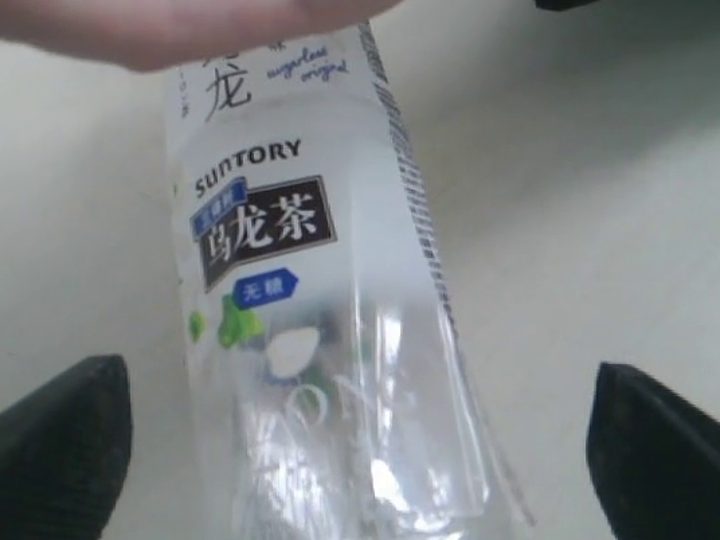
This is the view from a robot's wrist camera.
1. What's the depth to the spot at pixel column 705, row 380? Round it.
19 centimetres
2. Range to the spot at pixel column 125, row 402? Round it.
12 centimetres
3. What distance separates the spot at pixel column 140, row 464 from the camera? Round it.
18 centimetres
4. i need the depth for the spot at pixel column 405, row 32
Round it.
24 centimetres
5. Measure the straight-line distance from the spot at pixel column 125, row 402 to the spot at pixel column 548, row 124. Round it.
17 centimetres
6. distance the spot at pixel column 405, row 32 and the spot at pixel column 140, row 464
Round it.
17 centimetres
